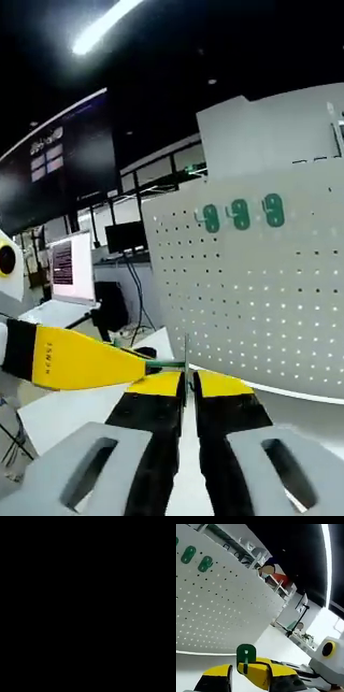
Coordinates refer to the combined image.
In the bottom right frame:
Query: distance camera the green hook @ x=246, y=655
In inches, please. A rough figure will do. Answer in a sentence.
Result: From the look of it, the green hook @ x=246, y=655 is 5 inches from the camera.
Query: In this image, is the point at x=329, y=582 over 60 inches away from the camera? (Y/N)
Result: Y
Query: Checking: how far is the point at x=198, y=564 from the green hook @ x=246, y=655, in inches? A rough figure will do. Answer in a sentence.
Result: In the real scene, the point at x=198, y=564 and the green hook @ x=246, y=655 are separated by 9 inches, point to point.
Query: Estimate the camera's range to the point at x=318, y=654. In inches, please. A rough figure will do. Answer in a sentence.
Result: In camera coordinates, the point at x=318, y=654 has a depth of 6 inches.
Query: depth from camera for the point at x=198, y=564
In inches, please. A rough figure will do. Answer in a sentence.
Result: The camera sees the point at x=198, y=564 at a depth of 9 inches.
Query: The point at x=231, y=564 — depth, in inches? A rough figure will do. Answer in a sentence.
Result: From where the picture was taken, the point at x=231, y=564 is about 12 inches away.
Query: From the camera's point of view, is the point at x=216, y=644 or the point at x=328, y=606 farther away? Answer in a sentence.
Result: As for the point at x=328, y=606 and the point at x=216, y=644, the farther away is the point at x=328, y=606.
